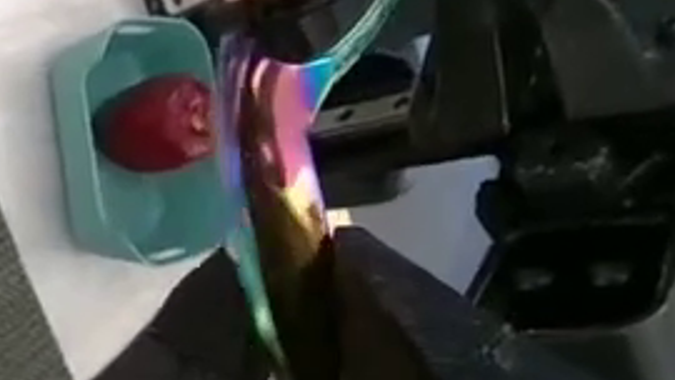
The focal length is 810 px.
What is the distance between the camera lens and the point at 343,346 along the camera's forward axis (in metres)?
0.10

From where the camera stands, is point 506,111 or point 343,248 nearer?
point 343,248

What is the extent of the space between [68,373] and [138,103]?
0.17m

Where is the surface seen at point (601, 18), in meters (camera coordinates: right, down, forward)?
(0.057, -0.038, 0.185)

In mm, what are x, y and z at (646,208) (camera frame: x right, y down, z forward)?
(75, 4, 211)

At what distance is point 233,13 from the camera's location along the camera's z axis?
586 mm

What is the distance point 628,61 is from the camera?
0.613ft

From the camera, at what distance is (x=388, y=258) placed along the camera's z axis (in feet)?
0.32

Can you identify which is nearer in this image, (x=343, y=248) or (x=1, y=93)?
(x=343, y=248)

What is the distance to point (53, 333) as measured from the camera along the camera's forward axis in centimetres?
49.0

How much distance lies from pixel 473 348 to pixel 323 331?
0.094ft

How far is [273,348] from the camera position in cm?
9.5

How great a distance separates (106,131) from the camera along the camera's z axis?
0.51 m

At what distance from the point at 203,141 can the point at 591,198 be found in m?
0.34

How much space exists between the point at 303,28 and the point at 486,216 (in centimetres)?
33.0

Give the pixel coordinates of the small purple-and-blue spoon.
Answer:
(271, 178)

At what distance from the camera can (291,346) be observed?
9.6 centimetres

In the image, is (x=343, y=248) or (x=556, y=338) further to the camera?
(x=556, y=338)
